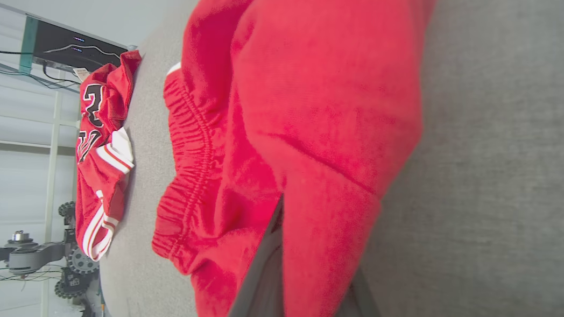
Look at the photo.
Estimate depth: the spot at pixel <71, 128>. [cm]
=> 195.0 cm
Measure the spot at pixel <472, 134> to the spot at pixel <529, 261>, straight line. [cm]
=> 4.4 cm
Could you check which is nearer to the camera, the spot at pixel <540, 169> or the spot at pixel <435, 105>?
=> The spot at pixel <540, 169>
